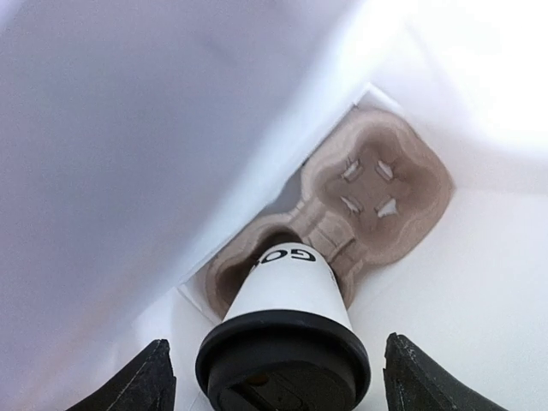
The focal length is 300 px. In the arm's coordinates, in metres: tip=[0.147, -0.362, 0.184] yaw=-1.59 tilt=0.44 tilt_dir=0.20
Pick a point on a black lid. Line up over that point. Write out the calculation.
Black lid: pixel (282, 364)
Spot straight below the gripper: (278, 354)
Error right in the image: about 0.002 m
Error up in the image: about -0.004 m
Image right, in the arm's axes = (cos(yaw), sin(yaw)) = (cos(-1.59), sin(-1.59)) = (-0.019, -1.000)
Image up, in the arm's axes = (-sin(yaw), cos(yaw)) = (1.000, -0.019)
Move = error right * image right + error up * image up = 0.002 * (-0.019, -1.000) + (-0.004) * (1.000, -0.019) = (-0.004, -0.002) m
New position = tip + move = (0.147, -0.362) + (-0.004, -0.002) = (0.143, -0.364) m
Distance to move = sqrt((-0.004)^2 + (-0.002)^2) = 0.004 m
Lined up to begin with (within 0.02 m)? 0.004 < 0.02, so yes
